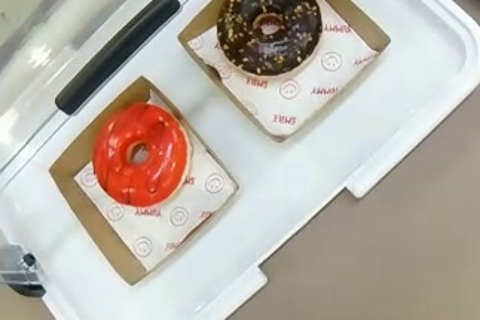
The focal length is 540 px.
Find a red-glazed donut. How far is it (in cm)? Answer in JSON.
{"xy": [141, 149], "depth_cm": 47.7}
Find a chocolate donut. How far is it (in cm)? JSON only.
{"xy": [271, 20], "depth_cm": 45.3}
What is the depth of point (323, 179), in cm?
45.1
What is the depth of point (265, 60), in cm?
45.2
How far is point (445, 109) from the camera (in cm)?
41.6
